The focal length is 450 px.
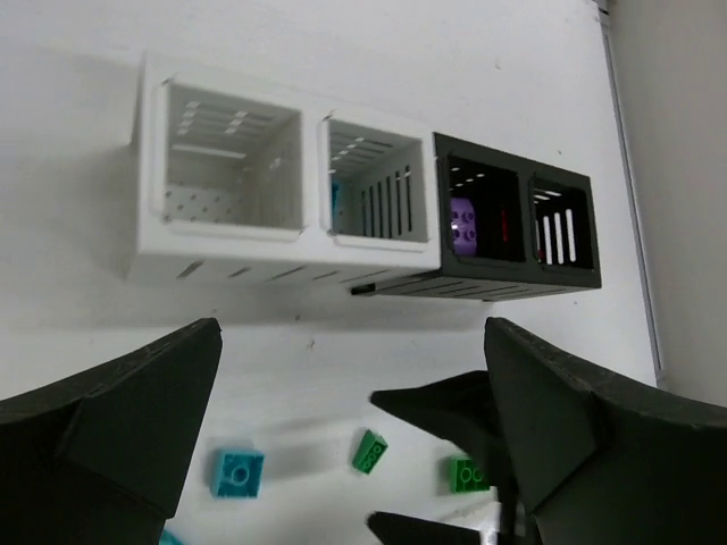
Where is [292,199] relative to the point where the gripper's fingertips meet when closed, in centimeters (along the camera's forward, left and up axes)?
(12.5, 4.0, 6.5)

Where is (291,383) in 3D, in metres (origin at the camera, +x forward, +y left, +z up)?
(0.374, 0.063, -0.088)

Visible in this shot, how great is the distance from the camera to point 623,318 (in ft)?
2.106

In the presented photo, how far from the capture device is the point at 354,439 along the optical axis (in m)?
0.397

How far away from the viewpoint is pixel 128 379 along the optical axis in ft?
0.312

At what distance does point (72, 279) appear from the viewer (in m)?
0.304

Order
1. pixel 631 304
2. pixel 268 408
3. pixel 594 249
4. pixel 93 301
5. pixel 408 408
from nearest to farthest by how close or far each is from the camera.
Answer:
pixel 408 408 → pixel 93 301 → pixel 268 408 → pixel 594 249 → pixel 631 304

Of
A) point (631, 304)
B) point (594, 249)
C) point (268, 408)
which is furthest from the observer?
point (631, 304)

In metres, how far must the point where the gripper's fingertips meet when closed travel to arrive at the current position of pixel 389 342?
0.284

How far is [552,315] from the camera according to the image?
560mm

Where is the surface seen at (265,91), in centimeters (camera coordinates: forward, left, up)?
(25.5, 5.8, 10.8)

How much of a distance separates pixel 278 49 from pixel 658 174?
0.655 meters

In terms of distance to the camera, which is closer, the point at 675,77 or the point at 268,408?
the point at 268,408

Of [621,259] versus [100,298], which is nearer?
[100,298]

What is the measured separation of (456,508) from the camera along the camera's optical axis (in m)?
0.442

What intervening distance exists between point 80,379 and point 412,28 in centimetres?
52.7

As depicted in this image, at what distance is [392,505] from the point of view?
0.407m

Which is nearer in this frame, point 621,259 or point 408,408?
point 408,408

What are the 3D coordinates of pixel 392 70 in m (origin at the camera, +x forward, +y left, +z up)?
(0.480, -0.028, 0.225)

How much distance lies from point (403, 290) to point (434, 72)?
0.286m

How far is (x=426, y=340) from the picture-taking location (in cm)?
45.3

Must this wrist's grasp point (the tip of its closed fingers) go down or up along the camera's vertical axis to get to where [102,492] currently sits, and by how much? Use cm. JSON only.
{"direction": "down", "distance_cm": 2.6}

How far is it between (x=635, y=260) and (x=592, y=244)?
0.352 metres

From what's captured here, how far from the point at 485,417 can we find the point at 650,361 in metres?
0.574

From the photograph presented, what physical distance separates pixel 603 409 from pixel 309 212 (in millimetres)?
207

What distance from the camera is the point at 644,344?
2.176 ft

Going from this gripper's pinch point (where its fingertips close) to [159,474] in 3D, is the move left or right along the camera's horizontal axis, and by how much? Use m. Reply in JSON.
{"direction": "left", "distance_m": 0.045}
